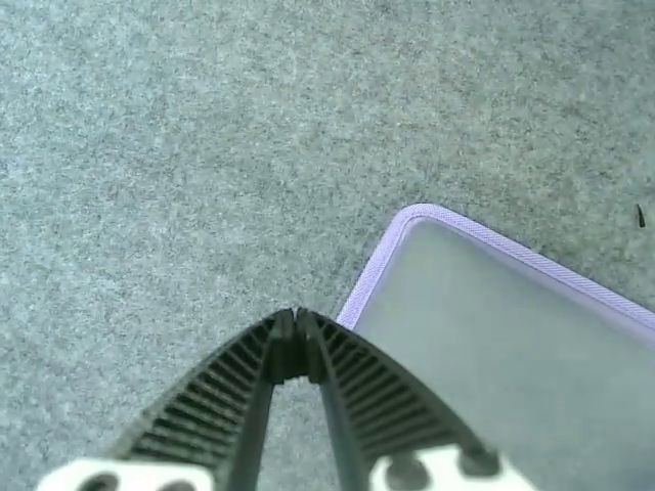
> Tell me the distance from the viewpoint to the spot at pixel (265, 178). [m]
I'd say 0.258 m.
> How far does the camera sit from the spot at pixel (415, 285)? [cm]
It's about 25.9 cm away.
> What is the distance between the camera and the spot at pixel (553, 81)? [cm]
27.0 cm, roughly.
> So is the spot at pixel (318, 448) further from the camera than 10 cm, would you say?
yes
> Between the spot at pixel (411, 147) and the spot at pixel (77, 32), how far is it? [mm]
Approximately 190 mm.
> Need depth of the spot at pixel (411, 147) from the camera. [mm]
263 mm, roughly.
